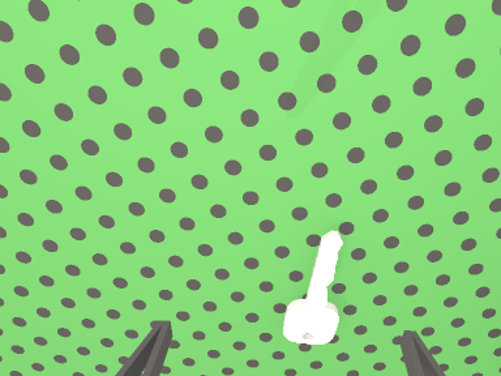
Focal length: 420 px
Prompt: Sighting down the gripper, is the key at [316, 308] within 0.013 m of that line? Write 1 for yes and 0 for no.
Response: 0

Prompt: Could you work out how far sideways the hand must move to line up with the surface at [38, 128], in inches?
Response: left 2.8 in

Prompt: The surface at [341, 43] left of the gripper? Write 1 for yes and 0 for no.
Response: 0

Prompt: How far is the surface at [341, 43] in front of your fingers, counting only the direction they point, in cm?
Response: 3.6 cm

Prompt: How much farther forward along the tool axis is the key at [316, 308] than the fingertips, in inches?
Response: 1.3 in

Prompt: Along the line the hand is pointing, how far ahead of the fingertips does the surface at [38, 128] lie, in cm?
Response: 3.4 cm

